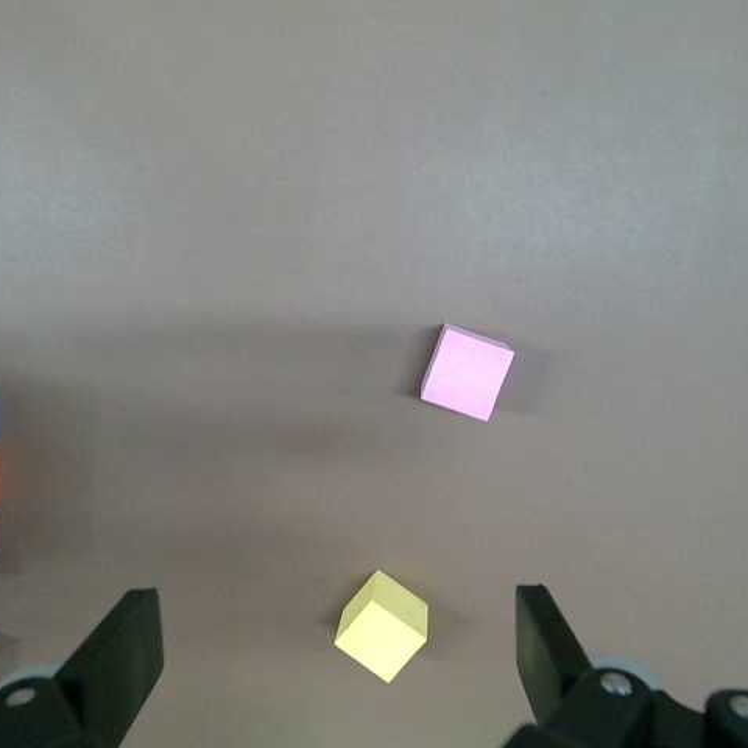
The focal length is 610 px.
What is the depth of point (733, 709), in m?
0.095
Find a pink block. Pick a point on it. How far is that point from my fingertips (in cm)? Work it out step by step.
Where the fingertips would meet: at (339, 596), depth ≈ 16.4 cm
Pink block: at (471, 365), depth ≈ 49.3 cm
Ahead = object depth − fingertip depth = 49.3 − 16.4 = 32.9 cm
Right of the fingertips ≈ 8.6 cm
Down from the fingertips ≈ -6.9 cm
Distance = √(ahead² + right² + down²) = √(32.9² + 8.6² + (-6.9)²) = 34.7 cm
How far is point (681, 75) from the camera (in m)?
0.494
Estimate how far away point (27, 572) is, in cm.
63.3
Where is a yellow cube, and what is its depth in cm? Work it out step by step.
Pixel: (384, 622)
Opposite edges: (358, 662), (409, 591)
Size in pixels = √((409 − 358)² + (662 − 591)²) = 87 px
True size ≈ 8.0 cm
Depth = focal length × true size ÷ size in pixels = 610 × 8.0 ÷ 87 = 56.1 cm
